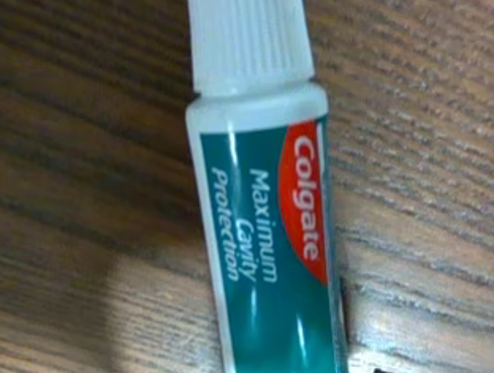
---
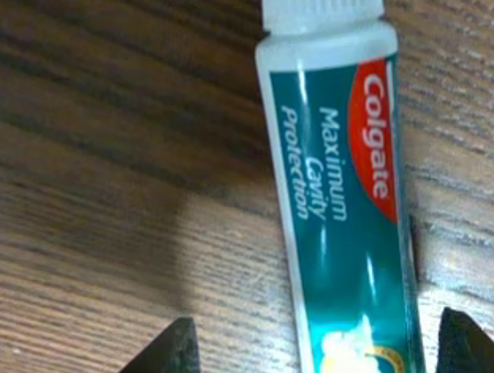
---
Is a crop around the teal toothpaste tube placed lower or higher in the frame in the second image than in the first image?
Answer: higher
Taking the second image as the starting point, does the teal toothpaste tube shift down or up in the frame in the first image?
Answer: down
